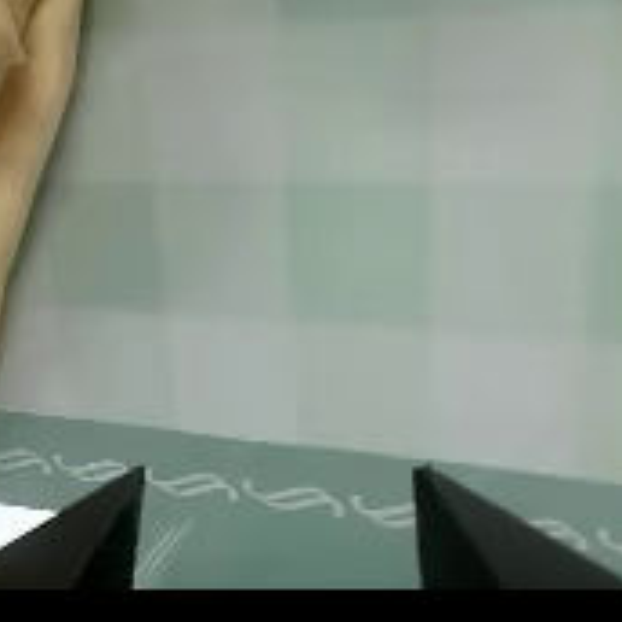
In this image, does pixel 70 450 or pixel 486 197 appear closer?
pixel 486 197

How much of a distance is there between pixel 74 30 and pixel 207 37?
0.038m

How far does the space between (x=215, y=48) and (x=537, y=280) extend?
103 mm

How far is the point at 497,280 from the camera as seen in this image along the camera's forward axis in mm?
216

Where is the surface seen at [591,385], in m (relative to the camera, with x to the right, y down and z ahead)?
(0.072, 0.019, 0.218)

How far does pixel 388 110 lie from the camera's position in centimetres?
21.1

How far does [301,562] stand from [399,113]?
0.465 ft

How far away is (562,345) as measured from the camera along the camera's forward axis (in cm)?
21.7

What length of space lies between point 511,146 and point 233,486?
0.133 metres

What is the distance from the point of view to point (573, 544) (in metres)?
0.233

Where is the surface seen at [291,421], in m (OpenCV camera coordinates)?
(-0.006, 0.033, 0.248)

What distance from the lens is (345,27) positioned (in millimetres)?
207

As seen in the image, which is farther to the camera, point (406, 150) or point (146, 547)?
point (146, 547)

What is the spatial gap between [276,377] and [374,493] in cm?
4.5

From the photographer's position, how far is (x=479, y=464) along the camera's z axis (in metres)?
0.234

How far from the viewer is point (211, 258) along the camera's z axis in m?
0.238

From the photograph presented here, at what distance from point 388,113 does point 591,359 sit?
0.081m

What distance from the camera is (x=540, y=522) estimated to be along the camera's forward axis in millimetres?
234

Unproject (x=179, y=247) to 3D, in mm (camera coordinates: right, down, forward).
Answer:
(-38, -18, 241)

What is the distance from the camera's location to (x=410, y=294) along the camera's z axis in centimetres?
22.4
